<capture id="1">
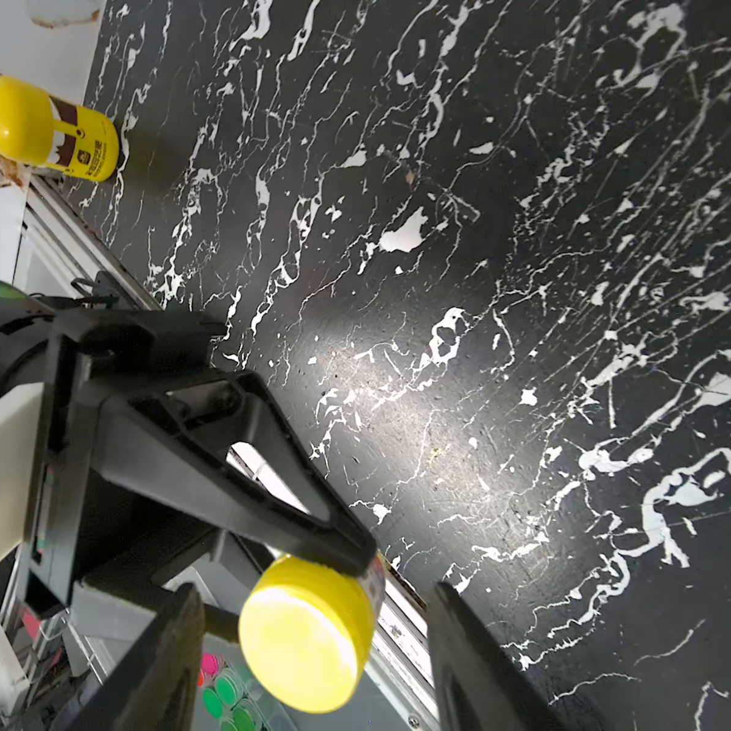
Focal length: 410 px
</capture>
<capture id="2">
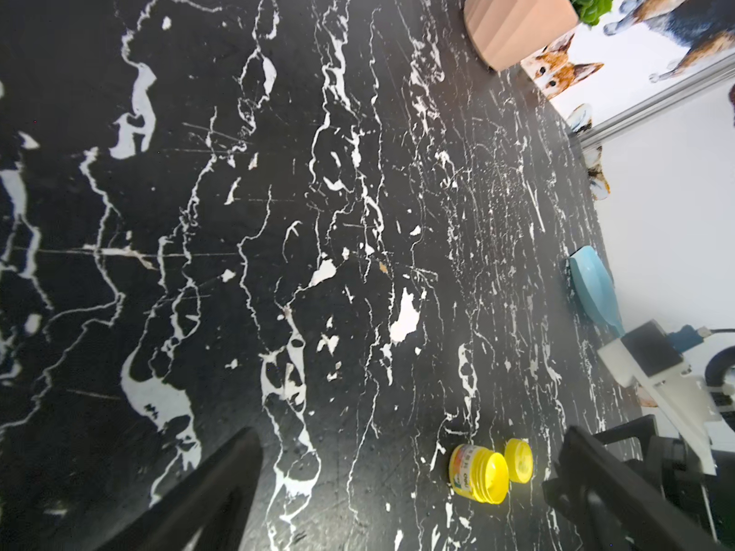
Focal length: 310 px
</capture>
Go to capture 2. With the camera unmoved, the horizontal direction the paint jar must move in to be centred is left.
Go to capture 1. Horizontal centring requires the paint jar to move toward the right.
